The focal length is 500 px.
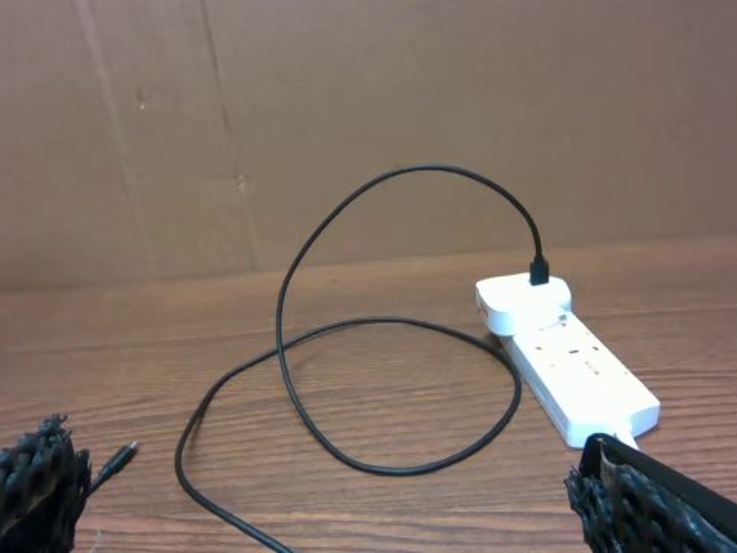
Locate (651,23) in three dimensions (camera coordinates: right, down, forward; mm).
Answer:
(290, -259, 524)

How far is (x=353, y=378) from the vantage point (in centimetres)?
42.0

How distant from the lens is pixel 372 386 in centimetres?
40.9

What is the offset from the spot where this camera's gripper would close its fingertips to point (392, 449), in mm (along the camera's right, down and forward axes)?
(22, 84, 249)

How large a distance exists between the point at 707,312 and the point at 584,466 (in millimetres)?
443

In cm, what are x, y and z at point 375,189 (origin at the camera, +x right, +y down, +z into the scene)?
(0.7, -10.5, 60.4)

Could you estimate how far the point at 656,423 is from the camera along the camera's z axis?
0.342 meters

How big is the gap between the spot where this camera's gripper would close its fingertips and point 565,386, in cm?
29.2

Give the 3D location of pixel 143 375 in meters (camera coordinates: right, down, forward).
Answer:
(-0.210, 0.093, 0.452)

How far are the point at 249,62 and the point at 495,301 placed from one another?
37.7cm

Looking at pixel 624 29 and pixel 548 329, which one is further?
pixel 624 29

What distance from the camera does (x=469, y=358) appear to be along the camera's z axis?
1.406 ft

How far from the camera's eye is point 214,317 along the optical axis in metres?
0.542

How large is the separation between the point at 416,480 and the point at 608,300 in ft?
0.938

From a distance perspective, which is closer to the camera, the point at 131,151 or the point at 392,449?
the point at 392,449

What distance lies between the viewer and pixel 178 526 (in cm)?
30.1

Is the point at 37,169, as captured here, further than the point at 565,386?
Yes

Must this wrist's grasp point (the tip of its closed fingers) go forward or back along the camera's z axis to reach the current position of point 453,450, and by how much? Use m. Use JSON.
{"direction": "forward", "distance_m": 0.243}

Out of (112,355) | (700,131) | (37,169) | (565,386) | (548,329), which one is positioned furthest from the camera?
(37,169)

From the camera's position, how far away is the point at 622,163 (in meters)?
0.584

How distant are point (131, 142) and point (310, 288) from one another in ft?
0.932

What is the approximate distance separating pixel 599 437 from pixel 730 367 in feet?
1.220

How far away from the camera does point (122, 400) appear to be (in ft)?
1.390

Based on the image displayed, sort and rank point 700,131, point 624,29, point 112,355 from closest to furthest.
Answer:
point 112,355
point 624,29
point 700,131

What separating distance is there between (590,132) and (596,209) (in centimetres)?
9.2

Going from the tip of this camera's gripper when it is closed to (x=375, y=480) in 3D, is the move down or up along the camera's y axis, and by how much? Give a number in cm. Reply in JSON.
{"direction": "down", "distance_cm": 9.7}

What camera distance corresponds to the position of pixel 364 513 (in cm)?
30.0
